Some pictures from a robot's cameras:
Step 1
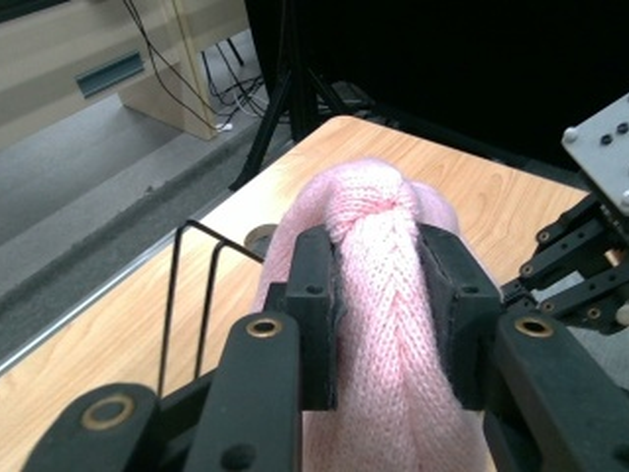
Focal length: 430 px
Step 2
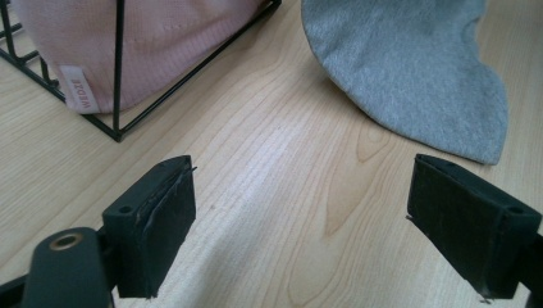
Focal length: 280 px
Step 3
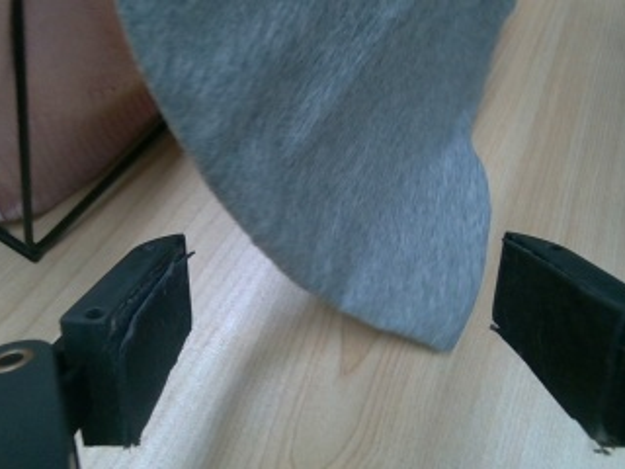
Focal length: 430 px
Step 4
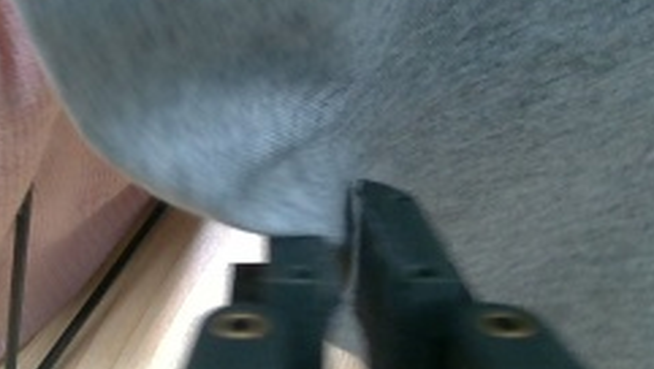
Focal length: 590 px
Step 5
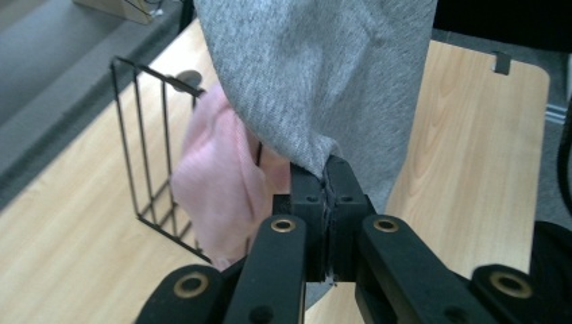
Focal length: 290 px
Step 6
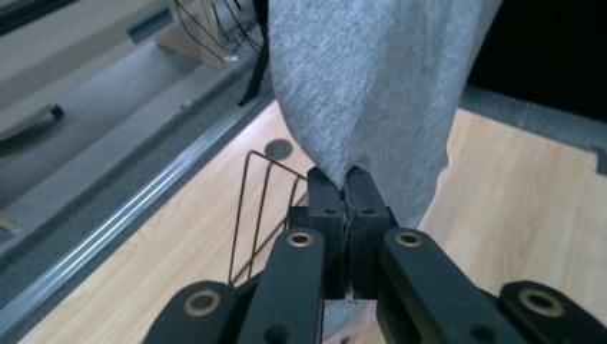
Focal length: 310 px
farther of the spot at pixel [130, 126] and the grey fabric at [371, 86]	The spot at pixel [130, 126]
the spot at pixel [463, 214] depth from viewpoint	0.431 meters
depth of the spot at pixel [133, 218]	1.178 meters
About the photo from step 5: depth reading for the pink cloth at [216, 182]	0.203 meters
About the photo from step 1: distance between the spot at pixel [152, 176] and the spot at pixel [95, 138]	0.394 meters
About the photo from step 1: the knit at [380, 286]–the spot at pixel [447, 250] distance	0.018 meters
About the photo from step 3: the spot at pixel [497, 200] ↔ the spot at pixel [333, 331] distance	0.118 meters
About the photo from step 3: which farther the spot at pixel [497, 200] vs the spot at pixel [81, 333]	The spot at pixel [497, 200]
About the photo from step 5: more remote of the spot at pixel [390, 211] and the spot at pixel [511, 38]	The spot at pixel [511, 38]
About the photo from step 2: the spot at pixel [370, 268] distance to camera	0.156 meters
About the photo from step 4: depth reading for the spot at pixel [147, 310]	0.215 meters
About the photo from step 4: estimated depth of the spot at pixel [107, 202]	0.199 meters
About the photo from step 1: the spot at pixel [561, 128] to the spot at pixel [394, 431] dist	1.364 meters
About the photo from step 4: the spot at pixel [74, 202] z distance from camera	0.176 meters
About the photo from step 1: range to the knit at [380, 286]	0.085 meters
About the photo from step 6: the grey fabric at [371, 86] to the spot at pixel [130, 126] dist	1.612 meters
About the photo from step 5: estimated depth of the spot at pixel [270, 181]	0.200 meters
